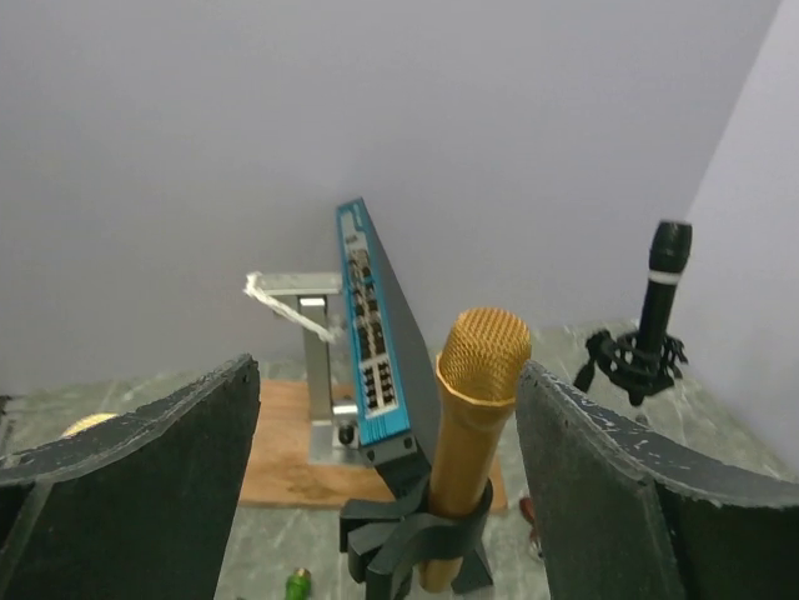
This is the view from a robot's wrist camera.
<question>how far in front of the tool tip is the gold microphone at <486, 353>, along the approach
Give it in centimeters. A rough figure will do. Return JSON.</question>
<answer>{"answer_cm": 6}</answer>
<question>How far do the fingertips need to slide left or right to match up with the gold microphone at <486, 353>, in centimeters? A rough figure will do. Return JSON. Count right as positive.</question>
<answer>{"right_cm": 4}</answer>
